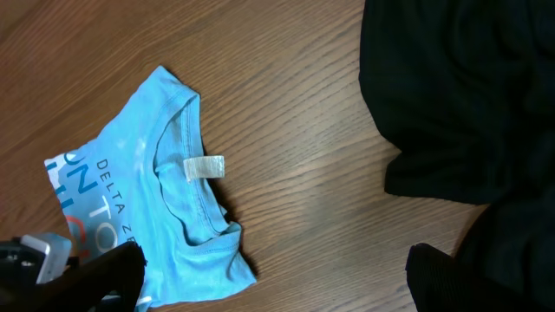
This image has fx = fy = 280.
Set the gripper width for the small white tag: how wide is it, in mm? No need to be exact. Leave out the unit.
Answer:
25
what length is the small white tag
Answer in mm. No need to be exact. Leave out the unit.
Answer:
46
